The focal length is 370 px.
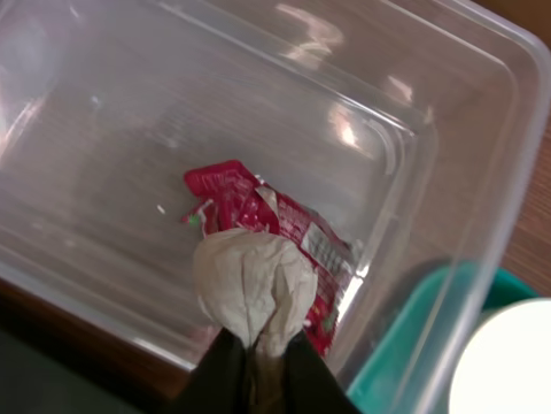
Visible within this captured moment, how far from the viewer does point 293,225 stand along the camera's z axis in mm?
240

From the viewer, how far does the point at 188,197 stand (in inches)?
9.84

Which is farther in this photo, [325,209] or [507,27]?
[507,27]

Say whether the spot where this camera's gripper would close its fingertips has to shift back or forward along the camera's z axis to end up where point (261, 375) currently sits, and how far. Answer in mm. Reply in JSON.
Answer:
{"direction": "back", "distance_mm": 17}

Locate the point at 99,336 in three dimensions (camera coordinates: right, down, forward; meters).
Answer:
(-0.112, 0.082, 0.232)

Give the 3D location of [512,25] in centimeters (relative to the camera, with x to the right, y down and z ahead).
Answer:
(17.5, -13.3, 27.8)

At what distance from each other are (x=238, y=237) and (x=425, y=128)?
0.227 m

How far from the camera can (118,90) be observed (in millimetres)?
255

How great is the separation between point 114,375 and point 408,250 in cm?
21.0

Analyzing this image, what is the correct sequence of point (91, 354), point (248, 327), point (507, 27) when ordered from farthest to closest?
point (507, 27), point (91, 354), point (248, 327)

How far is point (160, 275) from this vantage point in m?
0.240

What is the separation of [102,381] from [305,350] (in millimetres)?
205

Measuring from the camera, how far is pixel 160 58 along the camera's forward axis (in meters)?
0.261

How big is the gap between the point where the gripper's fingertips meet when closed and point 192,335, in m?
0.160

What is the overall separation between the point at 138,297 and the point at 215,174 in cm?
9.4

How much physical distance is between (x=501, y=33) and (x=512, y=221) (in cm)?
14.5

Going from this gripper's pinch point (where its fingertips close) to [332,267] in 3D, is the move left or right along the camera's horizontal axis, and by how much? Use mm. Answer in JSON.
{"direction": "right", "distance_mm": 41}

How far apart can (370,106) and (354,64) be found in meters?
0.033

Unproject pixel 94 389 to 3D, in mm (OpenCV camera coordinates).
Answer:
(-113, 113, 226)

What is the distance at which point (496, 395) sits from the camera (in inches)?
8.77

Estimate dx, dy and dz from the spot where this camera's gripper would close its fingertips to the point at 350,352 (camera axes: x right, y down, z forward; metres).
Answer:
(0.052, 0.060, 0.147)

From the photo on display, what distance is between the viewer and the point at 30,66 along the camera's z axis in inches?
9.92

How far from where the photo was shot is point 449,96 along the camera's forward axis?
0.935ft

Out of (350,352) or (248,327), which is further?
(350,352)

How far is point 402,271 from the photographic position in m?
0.258

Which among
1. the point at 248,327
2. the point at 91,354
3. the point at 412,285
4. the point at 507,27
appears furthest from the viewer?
the point at 507,27

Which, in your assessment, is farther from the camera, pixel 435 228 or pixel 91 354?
pixel 435 228
